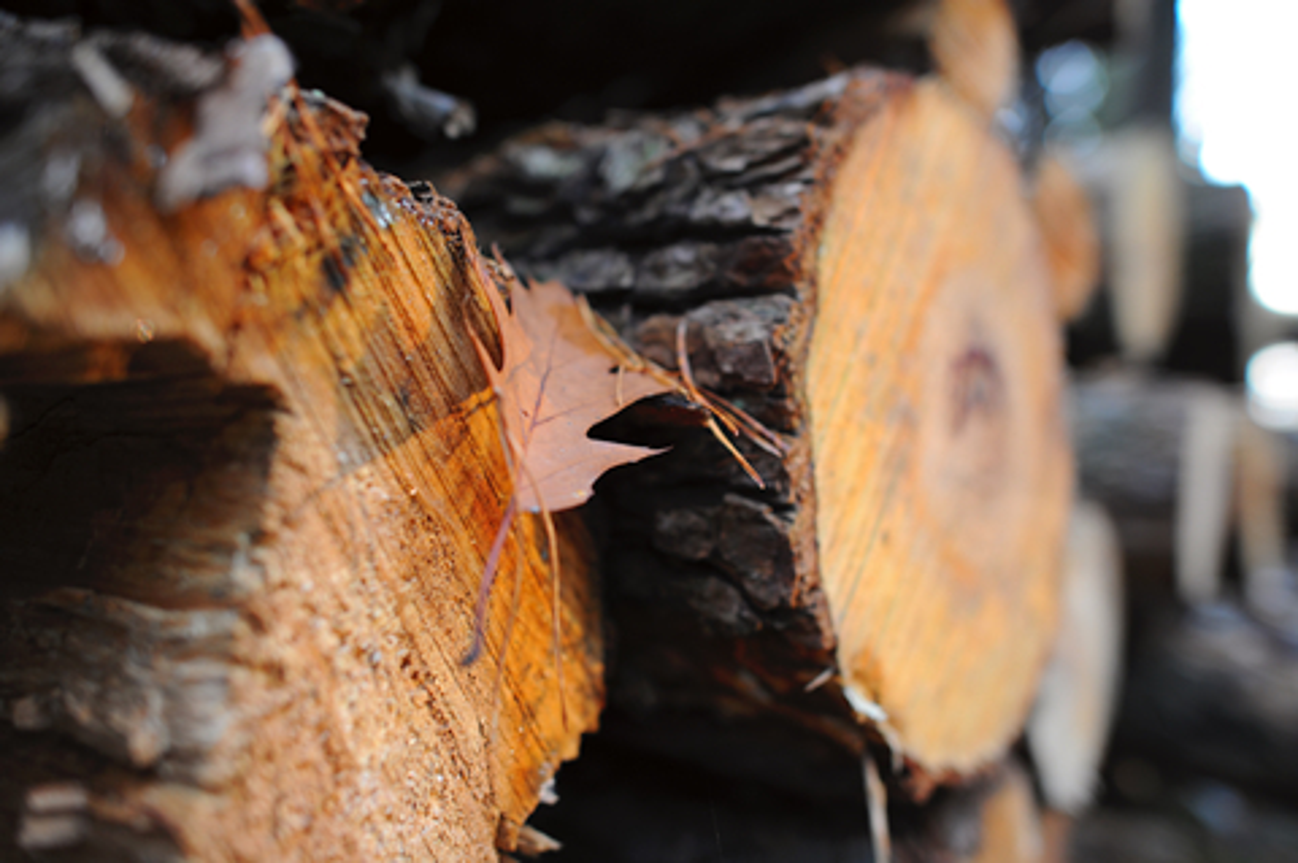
**Which lies at a shorter distance from the camera: the dried maple leaf at (553, 415) or the cut log at (855, 385)?
Options: the dried maple leaf | the cut log**
the dried maple leaf

**Say how far the cut log at (855, 385) is from the dried maple leaf at (553, 415).
Options: 0.186 metres | 0.102 metres | 0.056 metres | 0.030 metres**
0.102 metres

